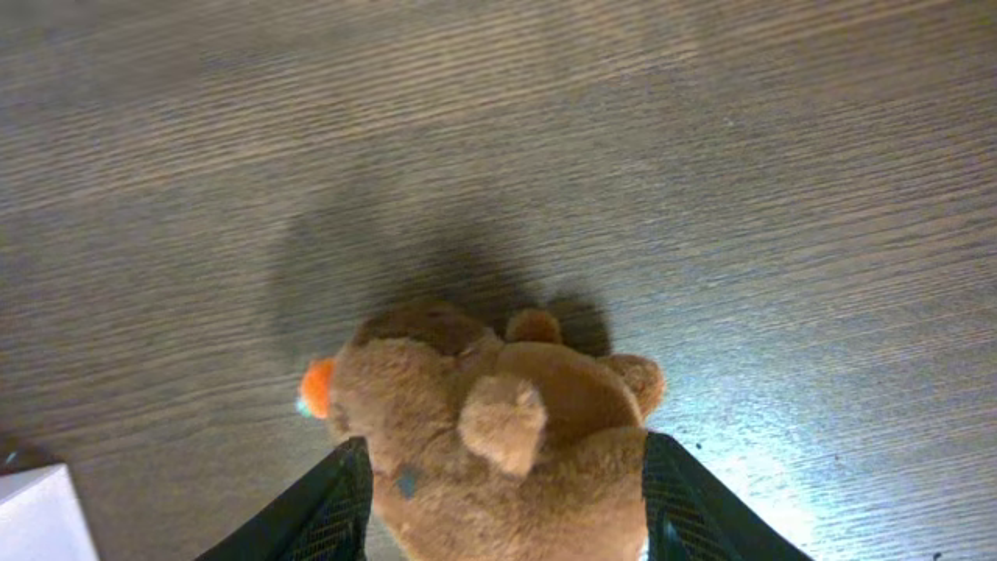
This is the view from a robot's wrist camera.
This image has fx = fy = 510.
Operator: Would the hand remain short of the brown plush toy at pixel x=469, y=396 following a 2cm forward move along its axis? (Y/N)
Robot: Y
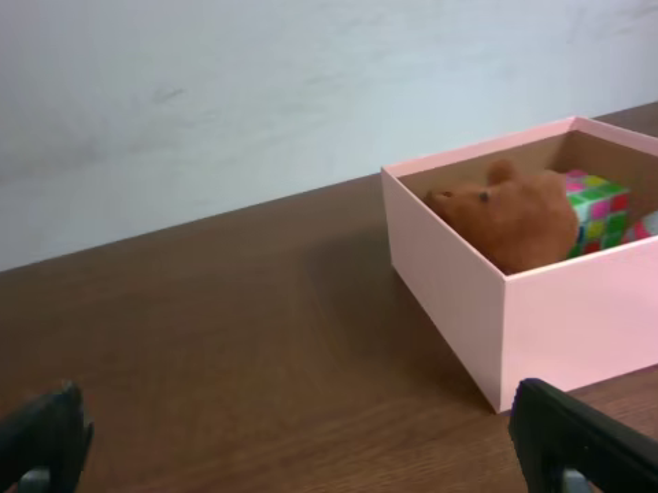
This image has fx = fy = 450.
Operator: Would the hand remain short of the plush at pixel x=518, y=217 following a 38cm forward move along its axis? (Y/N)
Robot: N
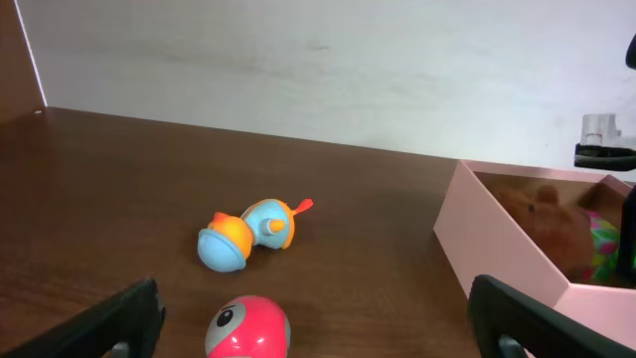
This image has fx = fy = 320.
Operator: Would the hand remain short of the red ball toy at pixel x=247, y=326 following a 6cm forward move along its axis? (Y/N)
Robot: Y
